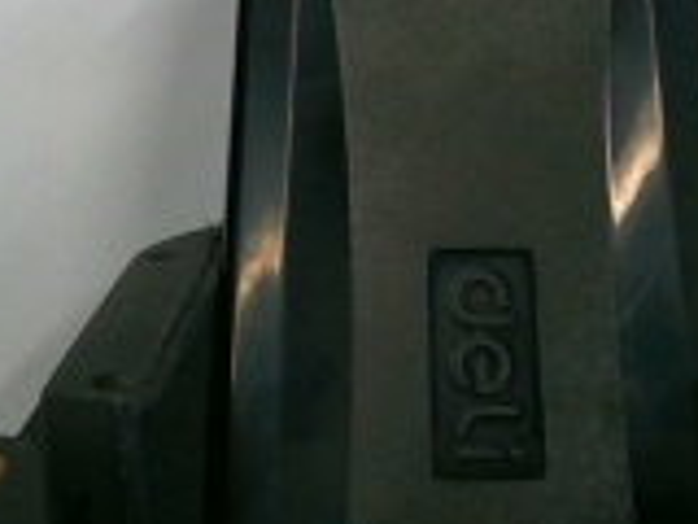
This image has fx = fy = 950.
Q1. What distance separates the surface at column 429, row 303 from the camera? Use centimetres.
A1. 8.1 cm

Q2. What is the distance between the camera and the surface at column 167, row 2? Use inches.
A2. 5.4 in

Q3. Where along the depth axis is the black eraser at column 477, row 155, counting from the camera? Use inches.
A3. 3.3 in

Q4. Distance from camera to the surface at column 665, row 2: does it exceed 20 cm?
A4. No

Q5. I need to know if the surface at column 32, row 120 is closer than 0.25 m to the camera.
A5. Yes

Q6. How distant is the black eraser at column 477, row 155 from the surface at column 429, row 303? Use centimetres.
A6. 1.4 cm

